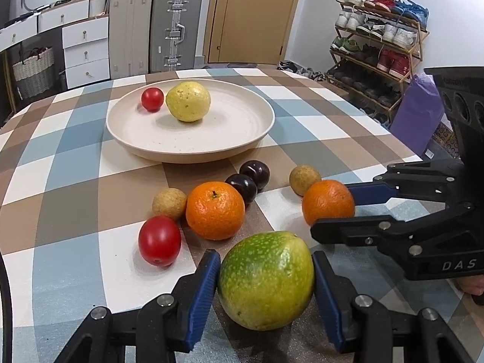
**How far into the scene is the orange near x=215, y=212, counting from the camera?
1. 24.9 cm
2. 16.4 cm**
2. 16.4 cm

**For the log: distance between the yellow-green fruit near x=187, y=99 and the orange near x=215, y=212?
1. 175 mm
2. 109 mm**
1. 175 mm

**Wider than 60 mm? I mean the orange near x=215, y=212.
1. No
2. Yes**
1. No

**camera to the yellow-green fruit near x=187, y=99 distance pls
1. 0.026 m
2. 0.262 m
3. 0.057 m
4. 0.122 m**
2. 0.262 m

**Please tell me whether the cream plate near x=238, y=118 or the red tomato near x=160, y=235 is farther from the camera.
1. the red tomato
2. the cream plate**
2. the cream plate

